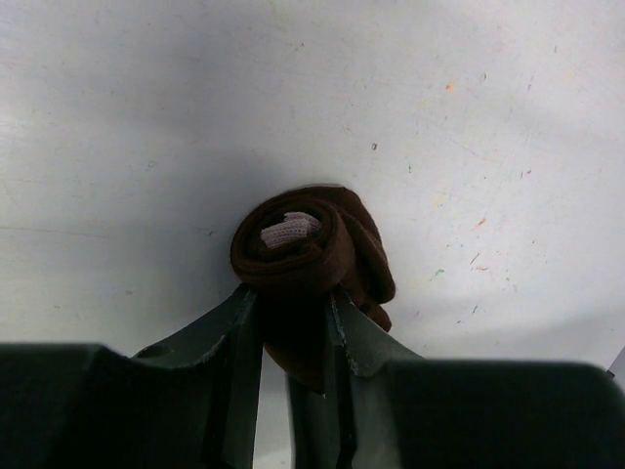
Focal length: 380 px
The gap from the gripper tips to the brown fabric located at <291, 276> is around 0.9 inches.
